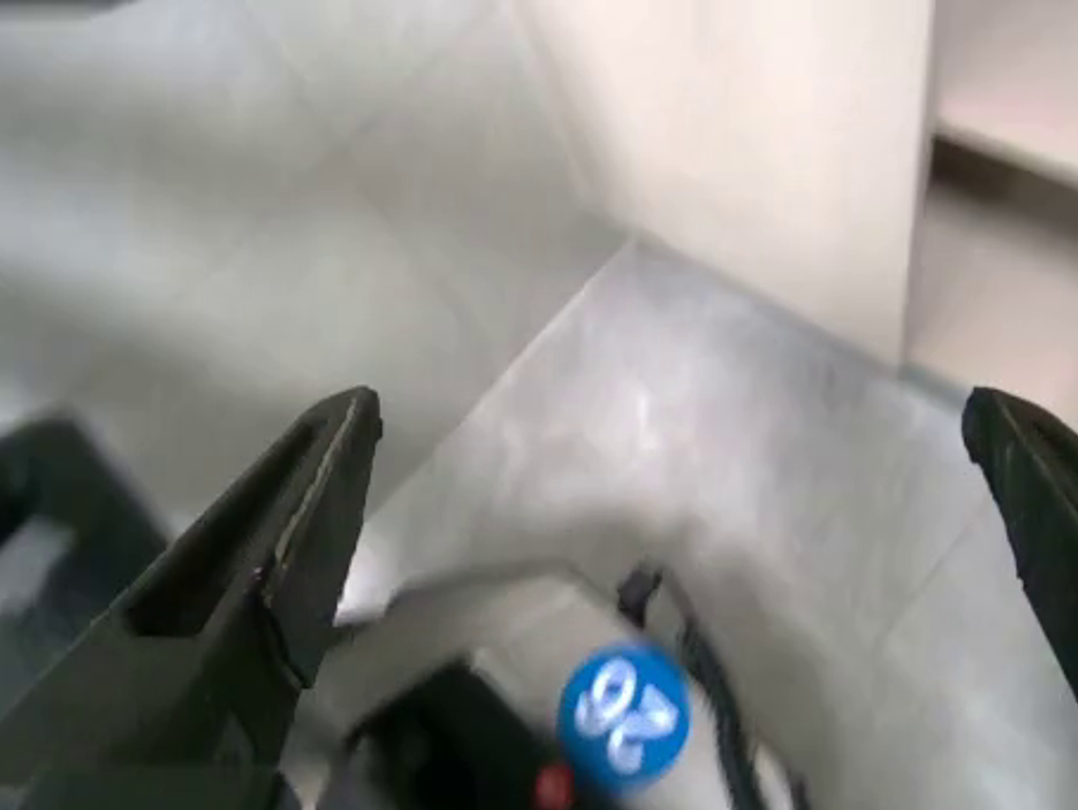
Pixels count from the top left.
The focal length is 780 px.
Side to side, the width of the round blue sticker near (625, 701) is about 10.0 centimeters.
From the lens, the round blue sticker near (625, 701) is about 54.9 centimeters away.
